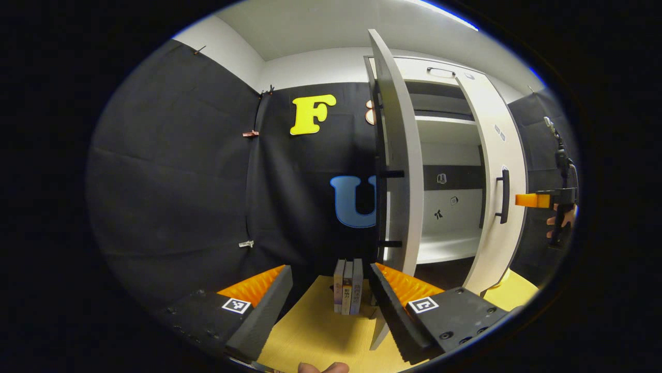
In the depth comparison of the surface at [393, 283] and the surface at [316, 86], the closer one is the surface at [393, 283].
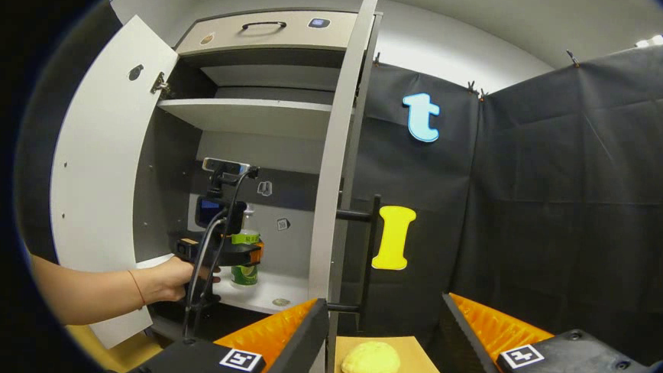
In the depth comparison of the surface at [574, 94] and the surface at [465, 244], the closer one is the surface at [574, 94].
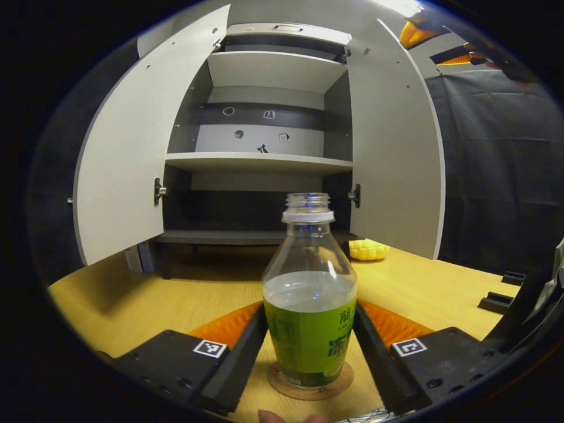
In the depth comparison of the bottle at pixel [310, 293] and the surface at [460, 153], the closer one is the bottle at pixel [310, 293].
